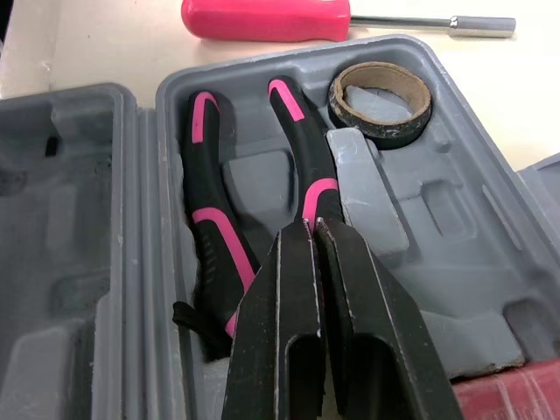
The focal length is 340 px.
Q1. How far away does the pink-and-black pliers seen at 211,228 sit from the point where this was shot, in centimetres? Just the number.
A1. 11

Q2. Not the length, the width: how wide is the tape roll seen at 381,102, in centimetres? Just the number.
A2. 4

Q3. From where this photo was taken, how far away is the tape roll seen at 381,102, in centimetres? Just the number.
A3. 14

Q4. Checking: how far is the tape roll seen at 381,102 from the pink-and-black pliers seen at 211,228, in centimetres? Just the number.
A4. 8

